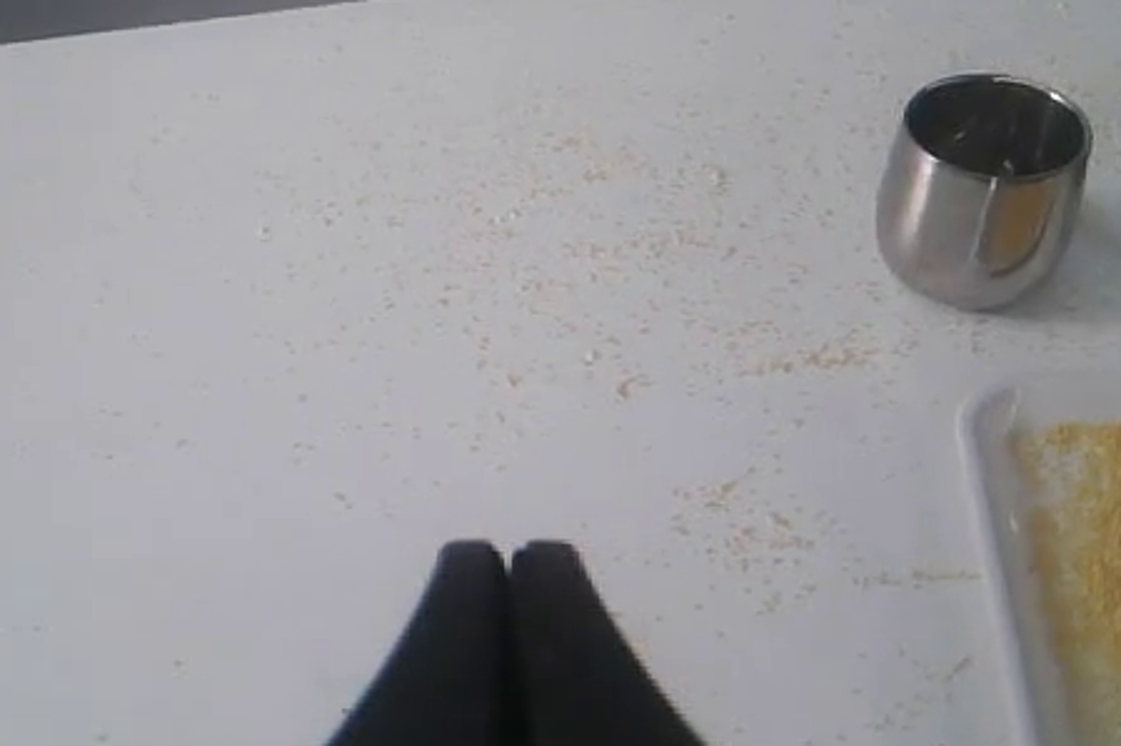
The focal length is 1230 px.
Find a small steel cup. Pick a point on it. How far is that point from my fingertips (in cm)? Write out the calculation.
Where the fingertips would meet: at (505, 631), depth ≈ 12.0 cm
Small steel cup: at (977, 208), depth ≈ 46.7 cm
Ahead = object depth - fingertip depth = 46.7 - 12.0 = 34.7 cm
Right of the fingertips ≈ 18.3 cm
Down from the fingertips ≈ -6.8 cm
Straight-line distance = sqrt(ahead^2 + right^2 + down^2) = sqrt(34.7^2 + 18.3^2 + (-6.8)^2) = 39.8 cm
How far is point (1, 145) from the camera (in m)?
0.660
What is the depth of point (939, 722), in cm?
38.6
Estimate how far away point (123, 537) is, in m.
0.468
